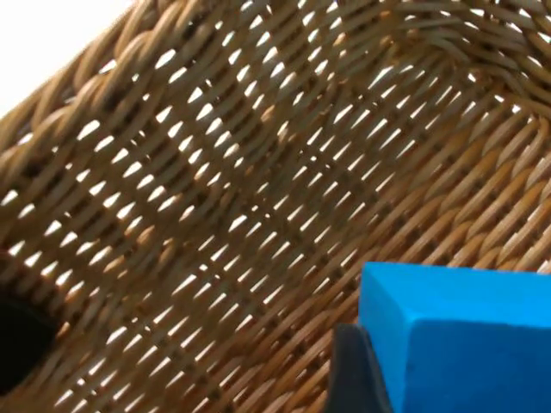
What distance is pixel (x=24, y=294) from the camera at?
160 millimeters
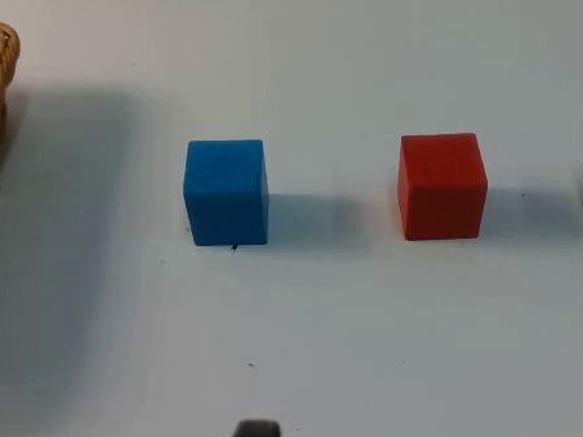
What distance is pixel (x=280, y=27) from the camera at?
707 millimeters
